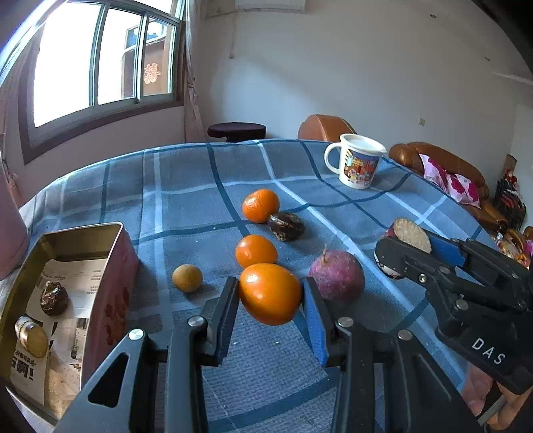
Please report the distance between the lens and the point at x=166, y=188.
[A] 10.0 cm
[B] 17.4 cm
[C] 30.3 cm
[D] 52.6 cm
[C] 30.3 cm
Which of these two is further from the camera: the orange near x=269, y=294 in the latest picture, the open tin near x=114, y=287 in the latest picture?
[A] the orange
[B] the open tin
[B] the open tin
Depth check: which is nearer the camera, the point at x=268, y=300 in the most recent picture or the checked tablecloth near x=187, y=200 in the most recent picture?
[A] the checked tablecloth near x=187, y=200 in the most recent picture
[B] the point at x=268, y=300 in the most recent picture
[B] the point at x=268, y=300 in the most recent picture
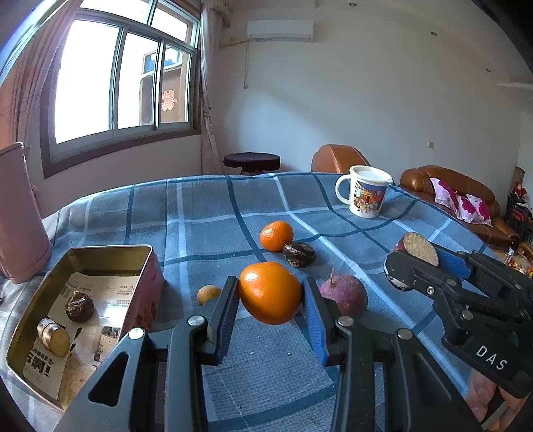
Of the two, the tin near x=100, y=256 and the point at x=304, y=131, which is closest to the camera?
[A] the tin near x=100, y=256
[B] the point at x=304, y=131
[A] the tin near x=100, y=256
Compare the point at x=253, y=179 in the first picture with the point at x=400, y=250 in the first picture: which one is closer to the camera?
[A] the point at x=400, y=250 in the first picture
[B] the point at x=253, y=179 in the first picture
[A] the point at x=400, y=250 in the first picture
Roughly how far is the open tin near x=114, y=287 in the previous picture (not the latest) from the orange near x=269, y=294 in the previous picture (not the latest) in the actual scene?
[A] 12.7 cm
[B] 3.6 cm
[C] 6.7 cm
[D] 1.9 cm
[A] 12.7 cm
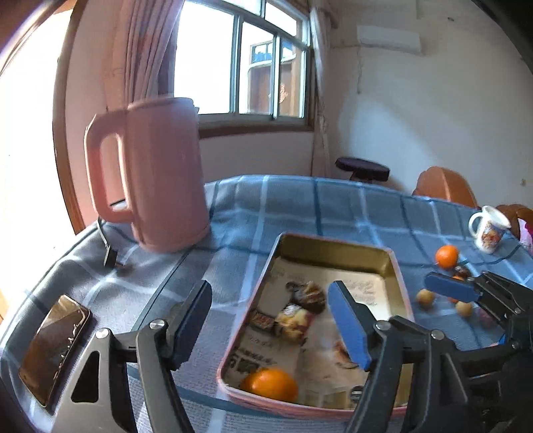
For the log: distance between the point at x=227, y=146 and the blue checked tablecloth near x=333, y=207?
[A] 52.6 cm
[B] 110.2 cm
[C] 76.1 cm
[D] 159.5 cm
[B] 110.2 cm
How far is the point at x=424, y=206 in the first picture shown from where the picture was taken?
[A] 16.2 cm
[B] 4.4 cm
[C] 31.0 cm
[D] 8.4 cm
[C] 31.0 cm
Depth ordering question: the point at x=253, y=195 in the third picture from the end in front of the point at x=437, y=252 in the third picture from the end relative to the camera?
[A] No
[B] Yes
[A] No
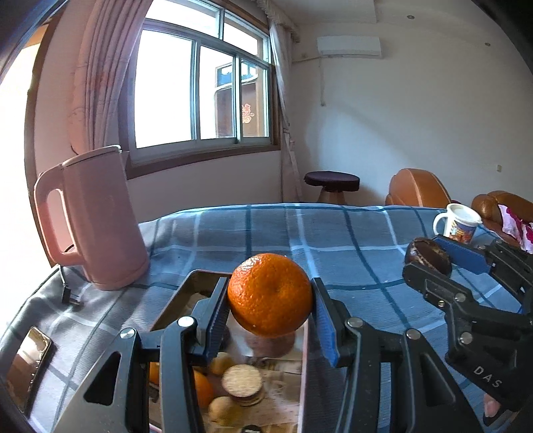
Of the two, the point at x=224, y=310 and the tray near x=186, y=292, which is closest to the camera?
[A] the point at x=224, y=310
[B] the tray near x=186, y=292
[A] the point at x=224, y=310
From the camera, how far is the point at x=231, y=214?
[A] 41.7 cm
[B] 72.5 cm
[A] 41.7 cm
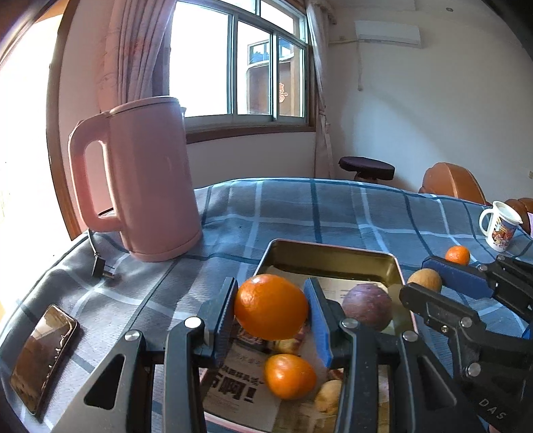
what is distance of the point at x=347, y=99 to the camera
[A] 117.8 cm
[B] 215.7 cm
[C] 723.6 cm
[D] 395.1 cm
[B] 215.7 cm
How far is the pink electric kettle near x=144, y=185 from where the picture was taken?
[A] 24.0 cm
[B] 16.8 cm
[A] 24.0 cm
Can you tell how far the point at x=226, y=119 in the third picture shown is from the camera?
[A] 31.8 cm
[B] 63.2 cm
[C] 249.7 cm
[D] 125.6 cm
[D] 125.6 cm
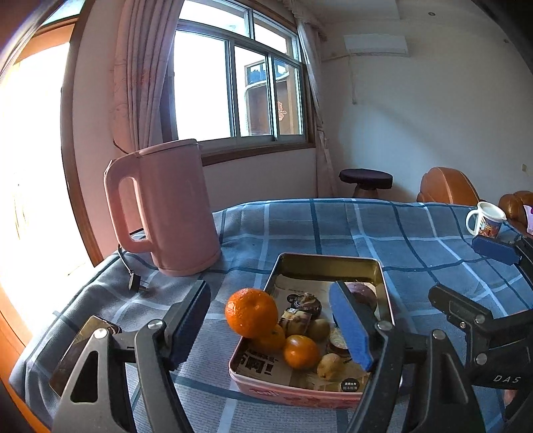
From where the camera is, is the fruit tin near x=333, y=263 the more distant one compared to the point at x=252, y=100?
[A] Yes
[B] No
[B] No
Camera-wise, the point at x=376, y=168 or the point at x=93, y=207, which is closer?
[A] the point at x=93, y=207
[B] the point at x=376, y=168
[A] the point at x=93, y=207
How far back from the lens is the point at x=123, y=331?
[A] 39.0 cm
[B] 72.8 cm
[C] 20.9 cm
[C] 20.9 cm
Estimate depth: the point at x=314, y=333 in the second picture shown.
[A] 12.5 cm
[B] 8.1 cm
[B] 8.1 cm
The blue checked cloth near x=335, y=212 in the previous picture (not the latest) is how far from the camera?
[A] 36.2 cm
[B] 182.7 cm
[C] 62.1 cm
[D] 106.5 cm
[A] 36.2 cm
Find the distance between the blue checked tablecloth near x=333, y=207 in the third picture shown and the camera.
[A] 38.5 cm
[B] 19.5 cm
[A] 38.5 cm
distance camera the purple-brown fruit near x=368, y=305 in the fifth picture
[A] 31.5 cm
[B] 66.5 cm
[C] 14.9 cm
[C] 14.9 cm
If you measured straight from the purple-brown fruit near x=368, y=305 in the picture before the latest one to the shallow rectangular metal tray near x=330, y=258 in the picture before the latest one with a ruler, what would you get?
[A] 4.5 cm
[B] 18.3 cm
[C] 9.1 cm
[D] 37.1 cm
[C] 9.1 cm
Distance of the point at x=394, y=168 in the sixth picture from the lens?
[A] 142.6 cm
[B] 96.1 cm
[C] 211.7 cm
[C] 211.7 cm
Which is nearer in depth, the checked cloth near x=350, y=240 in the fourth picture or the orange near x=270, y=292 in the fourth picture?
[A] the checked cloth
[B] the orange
[B] the orange
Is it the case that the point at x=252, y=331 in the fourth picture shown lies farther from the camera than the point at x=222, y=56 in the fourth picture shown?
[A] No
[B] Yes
[A] No
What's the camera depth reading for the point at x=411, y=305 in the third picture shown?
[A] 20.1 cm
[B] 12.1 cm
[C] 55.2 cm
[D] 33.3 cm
[A] 20.1 cm
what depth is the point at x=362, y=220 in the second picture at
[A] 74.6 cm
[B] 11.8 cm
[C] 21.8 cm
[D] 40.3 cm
[D] 40.3 cm
